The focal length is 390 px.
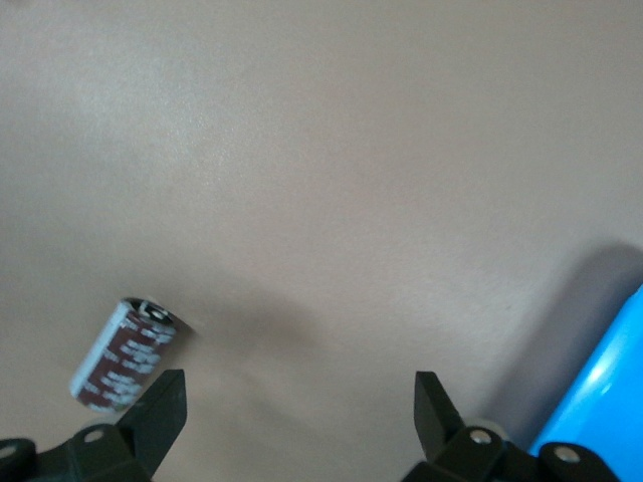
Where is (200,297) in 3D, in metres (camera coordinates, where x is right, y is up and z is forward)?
(-0.065, -0.028, 0.205)

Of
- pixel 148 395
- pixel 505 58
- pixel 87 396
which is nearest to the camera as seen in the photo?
pixel 148 395

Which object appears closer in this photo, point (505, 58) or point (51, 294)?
point (51, 294)

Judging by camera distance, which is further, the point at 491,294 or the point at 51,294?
the point at 491,294

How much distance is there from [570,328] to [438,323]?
0.267ft

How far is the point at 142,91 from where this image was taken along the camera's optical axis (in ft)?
0.657

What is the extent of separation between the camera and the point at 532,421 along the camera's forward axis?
22.6cm

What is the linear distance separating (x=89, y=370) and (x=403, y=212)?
171mm

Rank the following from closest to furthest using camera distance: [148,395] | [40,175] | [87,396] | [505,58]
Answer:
1. [148,395]
2. [87,396]
3. [40,175]
4. [505,58]

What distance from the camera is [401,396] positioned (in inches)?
8.56

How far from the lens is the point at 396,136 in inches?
8.48

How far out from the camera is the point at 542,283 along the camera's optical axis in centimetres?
22.6

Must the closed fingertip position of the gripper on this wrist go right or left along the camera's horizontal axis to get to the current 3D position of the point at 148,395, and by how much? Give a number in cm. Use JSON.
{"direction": "left", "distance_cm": 4.8}

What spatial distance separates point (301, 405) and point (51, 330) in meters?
0.135

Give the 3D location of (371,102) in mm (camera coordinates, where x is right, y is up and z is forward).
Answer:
(26, 78, 213)

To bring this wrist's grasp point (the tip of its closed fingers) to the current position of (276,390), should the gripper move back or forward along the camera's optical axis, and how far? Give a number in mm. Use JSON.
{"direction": "forward", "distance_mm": 46}

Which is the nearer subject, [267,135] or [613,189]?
[267,135]

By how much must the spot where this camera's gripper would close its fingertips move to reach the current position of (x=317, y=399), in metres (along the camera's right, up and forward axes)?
(0.007, -0.022, 0.048)

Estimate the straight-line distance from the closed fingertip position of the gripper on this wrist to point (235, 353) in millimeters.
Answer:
57

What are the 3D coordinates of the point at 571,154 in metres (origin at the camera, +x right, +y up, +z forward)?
(0.145, 0.054, 0.227)

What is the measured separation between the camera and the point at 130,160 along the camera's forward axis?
0.200m

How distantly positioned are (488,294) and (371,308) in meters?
0.069

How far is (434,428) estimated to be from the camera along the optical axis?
0.401ft

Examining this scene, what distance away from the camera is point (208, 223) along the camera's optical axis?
205 mm

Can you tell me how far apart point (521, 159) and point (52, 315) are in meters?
0.268

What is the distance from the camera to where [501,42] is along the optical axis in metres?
0.221

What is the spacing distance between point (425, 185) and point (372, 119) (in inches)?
1.84
